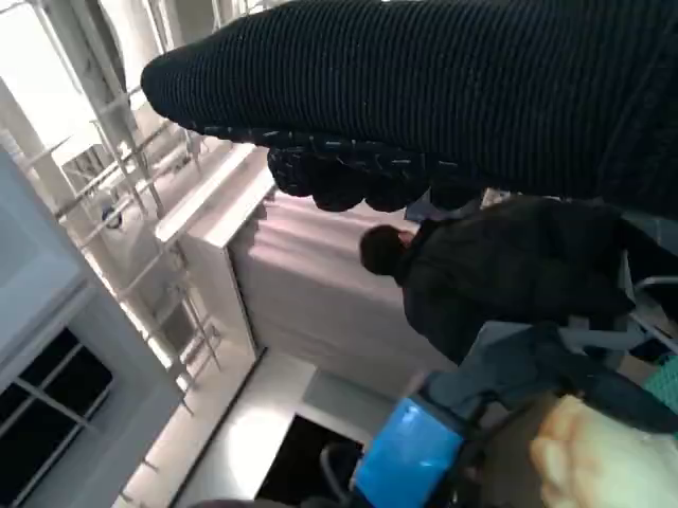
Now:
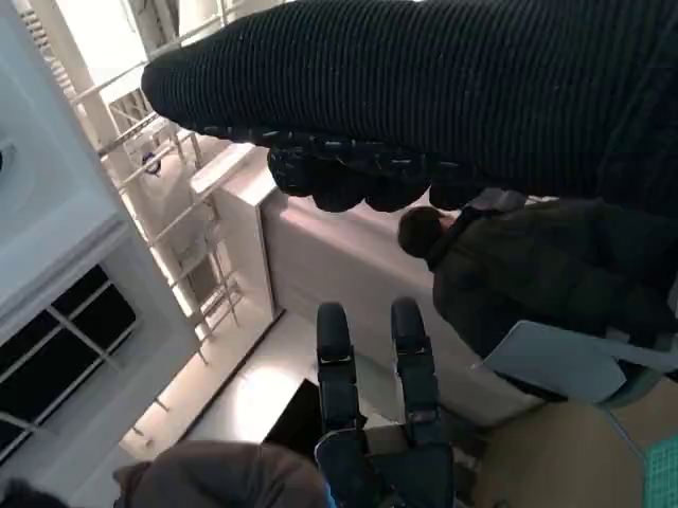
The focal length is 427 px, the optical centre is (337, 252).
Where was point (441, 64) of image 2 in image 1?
on the gripper
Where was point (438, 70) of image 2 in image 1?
on the gripper
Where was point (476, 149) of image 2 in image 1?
on the gripper
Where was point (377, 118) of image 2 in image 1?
on the gripper
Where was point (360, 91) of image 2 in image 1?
on the gripper
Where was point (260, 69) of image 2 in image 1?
on the gripper
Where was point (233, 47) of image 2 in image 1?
on the gripper
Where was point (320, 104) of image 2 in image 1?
on the gripper
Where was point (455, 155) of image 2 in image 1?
on the gripper
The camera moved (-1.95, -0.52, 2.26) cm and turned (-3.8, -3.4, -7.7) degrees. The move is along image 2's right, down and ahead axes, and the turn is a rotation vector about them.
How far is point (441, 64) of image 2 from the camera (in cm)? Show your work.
In image 1: it moves with the camera, so can't triangulate
Estimated depth ≈ 6.2 cm
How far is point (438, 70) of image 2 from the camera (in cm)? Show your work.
In image 1: it moves with the camera, so can't triangulate
Estimated depth ≈ 6.2 cm
